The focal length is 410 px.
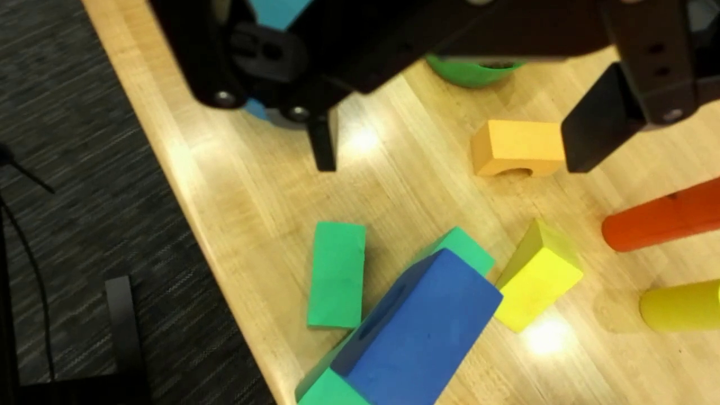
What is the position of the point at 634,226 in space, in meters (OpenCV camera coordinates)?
(0.216, 0.018, 0.327)

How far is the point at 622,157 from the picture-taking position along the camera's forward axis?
15.14 inches

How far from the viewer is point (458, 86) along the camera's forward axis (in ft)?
1.230

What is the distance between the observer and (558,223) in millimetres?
354

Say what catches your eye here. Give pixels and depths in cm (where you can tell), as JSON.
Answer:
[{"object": "tan arch block", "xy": [523, 140], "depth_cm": 33.0}, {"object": "green arch", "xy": [337, 275]}]

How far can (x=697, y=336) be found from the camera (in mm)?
345

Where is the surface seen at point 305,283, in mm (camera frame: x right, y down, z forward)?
(-41, 58, 301)

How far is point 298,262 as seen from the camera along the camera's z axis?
1.001 ft

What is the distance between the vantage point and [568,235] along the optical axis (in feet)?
1.146

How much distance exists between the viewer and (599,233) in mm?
359

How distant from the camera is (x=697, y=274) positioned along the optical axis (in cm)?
36.5
